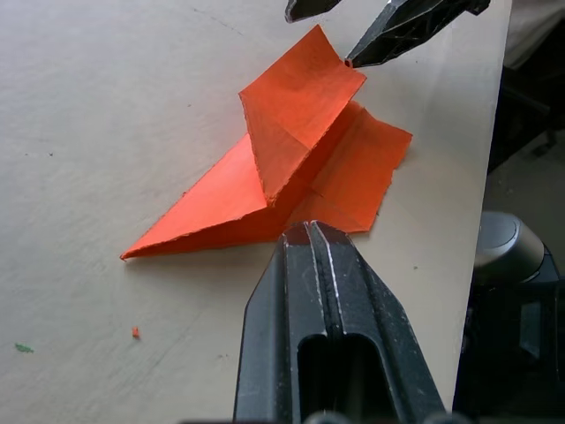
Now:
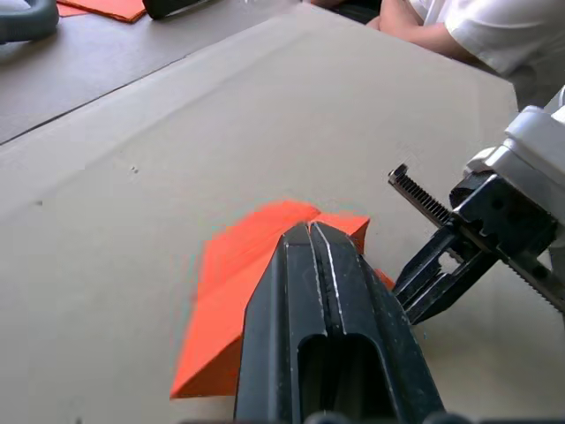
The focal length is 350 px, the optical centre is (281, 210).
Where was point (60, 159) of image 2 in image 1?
out of view
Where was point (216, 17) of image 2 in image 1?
out of view
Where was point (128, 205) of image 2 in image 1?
out of view
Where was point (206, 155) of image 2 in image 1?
out of view
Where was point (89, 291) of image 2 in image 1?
out of view
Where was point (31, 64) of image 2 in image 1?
out of view
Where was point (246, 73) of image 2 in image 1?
out of view
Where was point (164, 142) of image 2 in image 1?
out of view
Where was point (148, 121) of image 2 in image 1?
out of view
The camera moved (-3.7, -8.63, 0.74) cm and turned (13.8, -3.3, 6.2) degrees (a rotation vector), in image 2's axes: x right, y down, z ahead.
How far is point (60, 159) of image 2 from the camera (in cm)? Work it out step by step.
Match in image 1: out of view, so can't triangulate
Estimated depth ~ 22.6 cm
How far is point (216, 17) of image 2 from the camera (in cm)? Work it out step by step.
Match in image 1: out of view, so can't triangulate
Estimated depth ~ 45.3 cm
